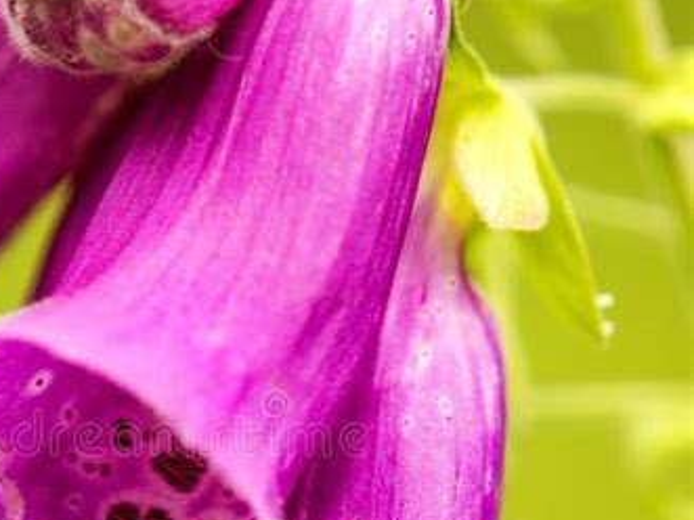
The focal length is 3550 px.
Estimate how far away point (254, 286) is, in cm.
18.4
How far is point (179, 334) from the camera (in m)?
0.181
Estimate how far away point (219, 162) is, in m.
0.189
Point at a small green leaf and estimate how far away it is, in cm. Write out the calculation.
Location: (562, 256)
Edges: (539, 133), (594, 338)
Span in the image = √((594 - 539)² + (338 - 133)²) = 212 px
Physical span ≈ 1.2 cm
Depth = focal length × physical span / span in the image = 3550 × 1.2 / 212 = 20.1 cm
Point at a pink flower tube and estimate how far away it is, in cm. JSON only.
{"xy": [214, 296], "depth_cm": 18.3}
